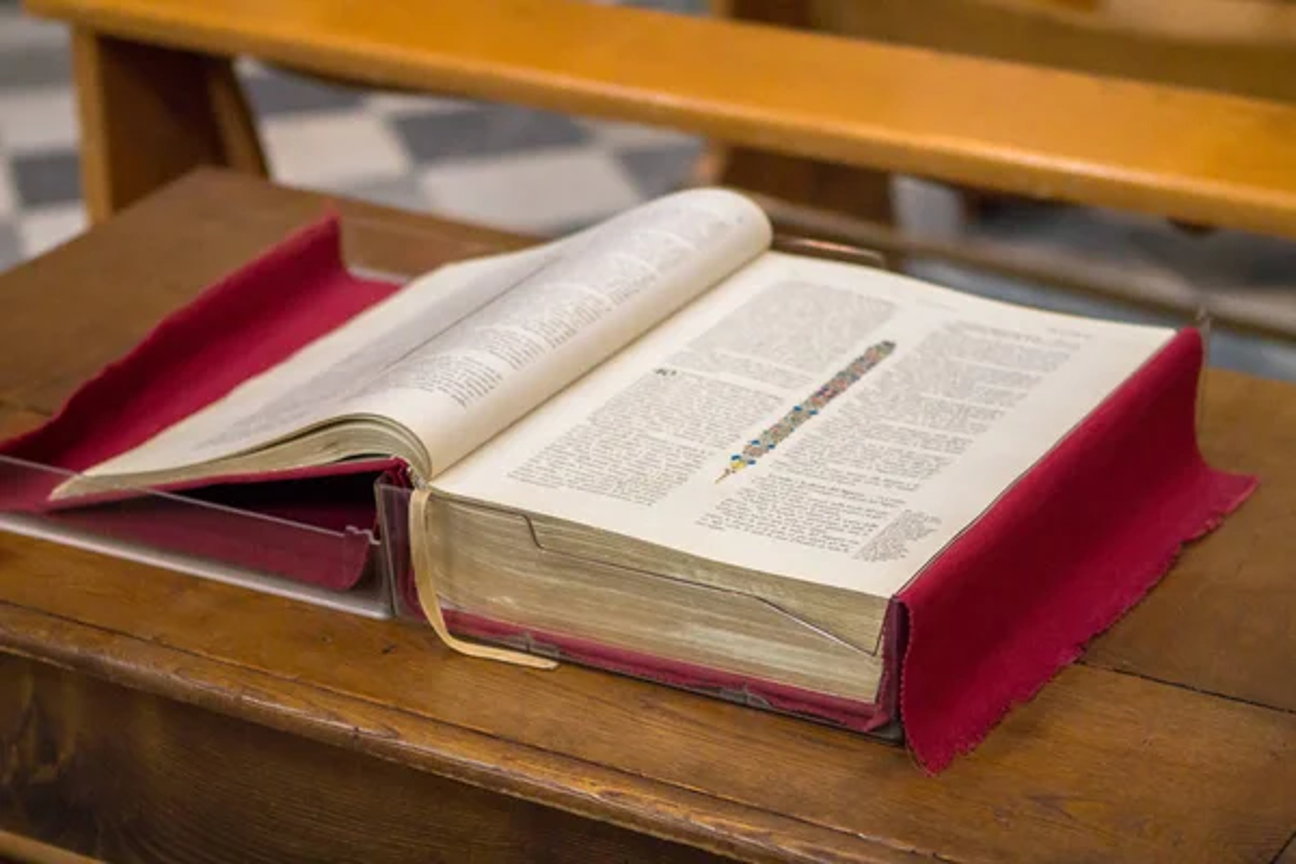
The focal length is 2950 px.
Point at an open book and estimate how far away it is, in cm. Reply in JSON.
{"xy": [677, 433], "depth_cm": 119.3}
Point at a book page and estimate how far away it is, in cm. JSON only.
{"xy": [813, 422], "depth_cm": 120.7}
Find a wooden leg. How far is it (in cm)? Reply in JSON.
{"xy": [154, 119], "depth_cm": 199.8}
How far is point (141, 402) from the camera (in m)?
1.322
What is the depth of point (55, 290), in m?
1.485
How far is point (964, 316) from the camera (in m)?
1.312
